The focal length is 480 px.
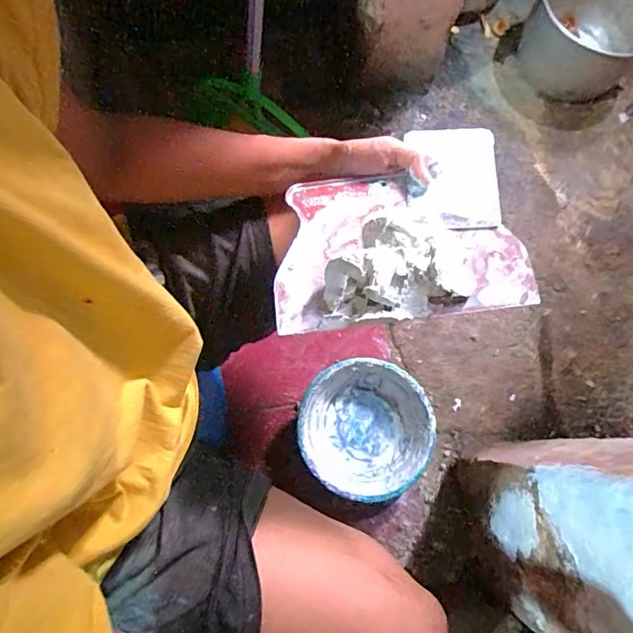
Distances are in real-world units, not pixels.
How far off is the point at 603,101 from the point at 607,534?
936 mm

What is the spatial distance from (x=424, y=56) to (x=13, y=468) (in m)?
0.849

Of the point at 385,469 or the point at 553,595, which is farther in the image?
the point at 385,469

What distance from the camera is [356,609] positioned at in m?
0.457

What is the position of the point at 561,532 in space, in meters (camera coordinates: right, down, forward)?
(0.220, 0.194, 0.433)

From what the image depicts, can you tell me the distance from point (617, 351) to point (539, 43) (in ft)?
2.091

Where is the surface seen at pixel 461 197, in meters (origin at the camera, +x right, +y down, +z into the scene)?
(0.129, -0.106, 0.430)

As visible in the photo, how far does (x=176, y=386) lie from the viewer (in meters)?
0.442

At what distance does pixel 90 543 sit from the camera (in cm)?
39.7

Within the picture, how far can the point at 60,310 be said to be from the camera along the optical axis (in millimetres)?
315

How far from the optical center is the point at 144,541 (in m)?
0.463

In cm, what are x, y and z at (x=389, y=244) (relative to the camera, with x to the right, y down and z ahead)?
(6.1, -6.0, 40.0)

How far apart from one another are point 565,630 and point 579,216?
28.24 inches

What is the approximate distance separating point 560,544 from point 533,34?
38.32 inches

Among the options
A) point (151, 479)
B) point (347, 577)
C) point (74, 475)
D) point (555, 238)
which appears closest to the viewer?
point (74, 475)

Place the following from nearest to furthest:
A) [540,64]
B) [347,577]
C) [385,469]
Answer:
[347,577]
[385,469]
[540,64]

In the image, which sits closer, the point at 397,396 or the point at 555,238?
the point at 397,396

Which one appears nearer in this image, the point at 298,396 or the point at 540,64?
the point at 298,396

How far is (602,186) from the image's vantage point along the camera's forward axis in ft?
3.080

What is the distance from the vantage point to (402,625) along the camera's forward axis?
450 millimetres

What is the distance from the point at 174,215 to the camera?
48.5 centimetres

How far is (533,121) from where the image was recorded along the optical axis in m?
0.961

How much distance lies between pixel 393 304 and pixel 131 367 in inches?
8.84
